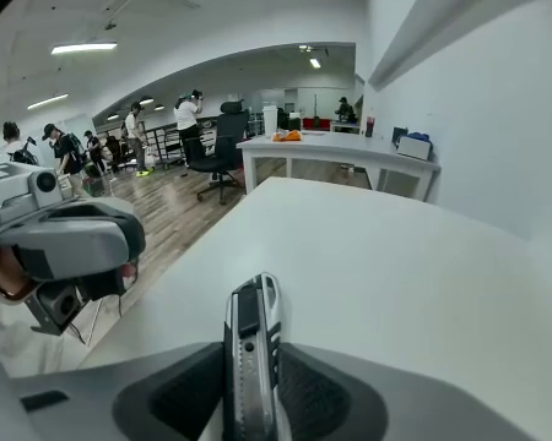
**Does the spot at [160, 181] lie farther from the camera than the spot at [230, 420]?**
yes

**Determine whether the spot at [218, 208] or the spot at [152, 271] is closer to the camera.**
spot at [152, 271]

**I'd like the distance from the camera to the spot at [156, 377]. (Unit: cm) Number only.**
4.7

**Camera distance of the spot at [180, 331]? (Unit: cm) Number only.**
10.8

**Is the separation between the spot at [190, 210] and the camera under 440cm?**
yes

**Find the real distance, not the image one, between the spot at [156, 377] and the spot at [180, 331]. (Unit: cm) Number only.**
6.8

